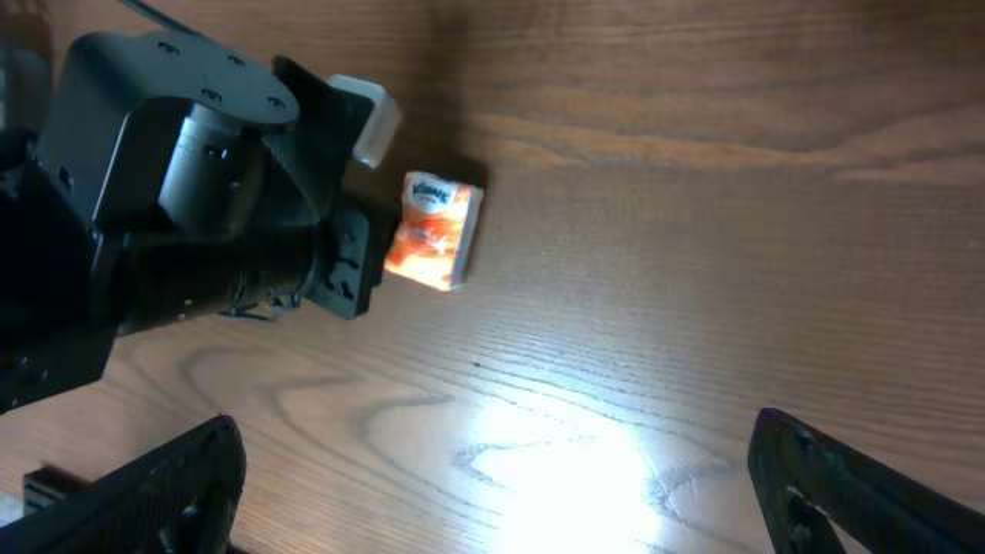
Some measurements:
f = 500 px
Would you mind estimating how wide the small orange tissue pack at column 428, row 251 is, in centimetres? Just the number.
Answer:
4.9
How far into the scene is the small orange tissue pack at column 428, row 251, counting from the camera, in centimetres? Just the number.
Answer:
34.6
